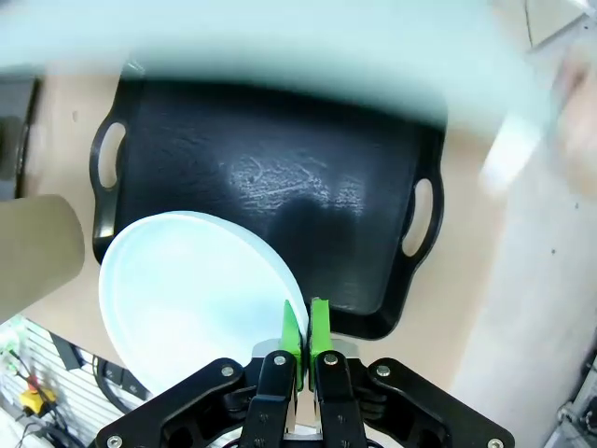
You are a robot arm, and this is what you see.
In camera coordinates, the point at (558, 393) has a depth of 126.3 cm.
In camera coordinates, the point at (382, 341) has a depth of 38.9 cm.
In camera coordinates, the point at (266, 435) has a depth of 7.6 cm.
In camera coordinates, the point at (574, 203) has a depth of 115.5 cm.
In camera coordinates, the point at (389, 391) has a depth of 9.2 cm.
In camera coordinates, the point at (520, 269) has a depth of 122.1 cm.
